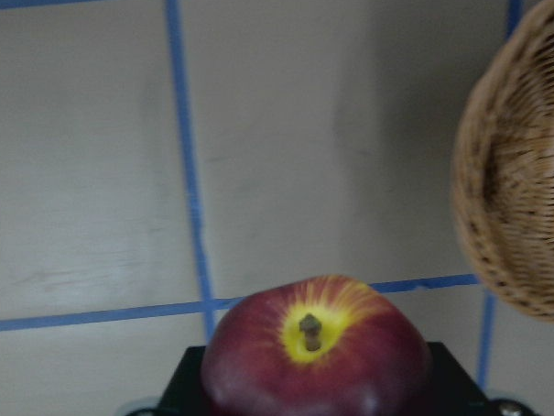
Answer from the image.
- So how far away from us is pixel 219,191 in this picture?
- That's 322 mm.
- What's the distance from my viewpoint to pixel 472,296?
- It's roughly 360 mm from the lens.
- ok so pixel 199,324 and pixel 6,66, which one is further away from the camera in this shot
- Pixel 199,324, by depth.
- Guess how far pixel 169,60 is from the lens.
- Approximately 292 mm.
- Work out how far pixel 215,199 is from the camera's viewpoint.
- 324 mm, roughly.
